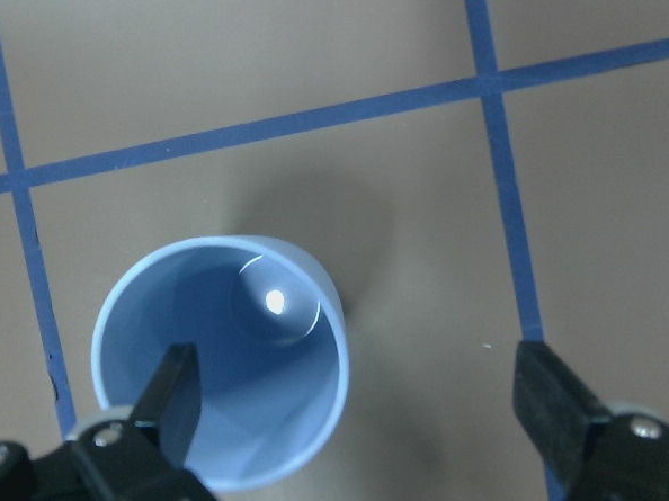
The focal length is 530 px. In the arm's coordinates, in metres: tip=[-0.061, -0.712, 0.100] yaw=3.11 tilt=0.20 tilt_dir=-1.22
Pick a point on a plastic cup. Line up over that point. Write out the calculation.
Plastic cup: at (252, 298)
Where the gripper would land: (361, 302)
Gap right in the image: about -0.054 m
Gap up in the image: about 0.002 m
Image right, in the arm's axes = (cos(yaw), sin(yaw)) = (cos(3.11), sin(3.11)) = (-1.000, 0.032)
Image up, in the arm's axes = (-sin(yaw), cos(yaw)) = (-0.032, -1.000)
Move = gap right * image right + gap up * image up = -0.054 * (-1.000, 0.032) + 0.002 * (-0.032, -1.000) = (0.054, -0.004) m
Target = tip + move = (-0.061, -0.712) + (0.054, -0.004) = (-0.007, -0.716) m
Length of the move = sqrt(0.054^2 + (-0.004)^2) = 0.054 m
Lined up already (within 0.02 m)? 0.054 >= 0.02, so no
